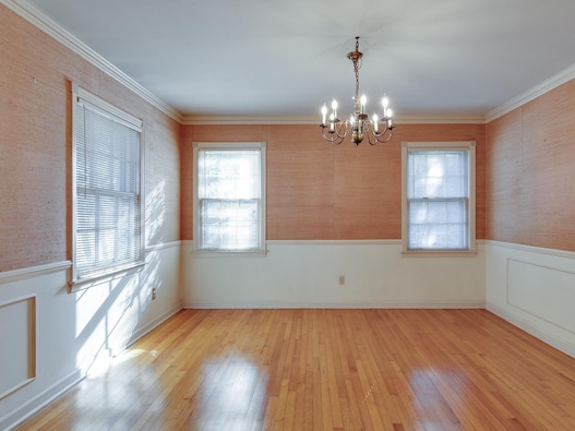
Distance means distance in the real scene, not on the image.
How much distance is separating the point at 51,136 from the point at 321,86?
2.48m

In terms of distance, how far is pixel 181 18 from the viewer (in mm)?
2492

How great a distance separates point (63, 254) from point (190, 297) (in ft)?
8.27

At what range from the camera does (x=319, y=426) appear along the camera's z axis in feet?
7.28

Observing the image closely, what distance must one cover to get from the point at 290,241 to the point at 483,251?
9.03 ft

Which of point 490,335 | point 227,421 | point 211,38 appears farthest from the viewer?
point 490,335

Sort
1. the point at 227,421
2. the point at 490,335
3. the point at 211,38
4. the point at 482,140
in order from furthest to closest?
the point at 482,140
the point at 490,335
the point at 211,38
the point at 227,421

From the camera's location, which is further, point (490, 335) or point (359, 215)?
point (359, 215)

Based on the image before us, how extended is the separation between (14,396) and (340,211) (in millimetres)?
3831

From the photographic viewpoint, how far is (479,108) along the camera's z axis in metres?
4.49

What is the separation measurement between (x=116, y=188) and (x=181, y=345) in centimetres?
171

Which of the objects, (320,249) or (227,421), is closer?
(227,421)

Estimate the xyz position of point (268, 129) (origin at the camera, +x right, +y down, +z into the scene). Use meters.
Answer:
(-0.25, -1.23, 5.05)

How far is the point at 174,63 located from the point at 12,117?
1.42 meters

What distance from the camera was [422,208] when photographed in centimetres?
493

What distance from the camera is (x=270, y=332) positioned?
13.2ft

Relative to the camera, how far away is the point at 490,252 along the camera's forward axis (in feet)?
15.4

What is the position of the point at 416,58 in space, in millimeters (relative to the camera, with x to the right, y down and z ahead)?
(1138, -1384, 3022)

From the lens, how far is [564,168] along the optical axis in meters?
3.28

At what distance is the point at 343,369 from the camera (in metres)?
3.01

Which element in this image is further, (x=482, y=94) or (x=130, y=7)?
(x=482, y=94)

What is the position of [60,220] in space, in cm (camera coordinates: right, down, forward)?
(-170, 4, 276)

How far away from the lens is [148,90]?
405 cm
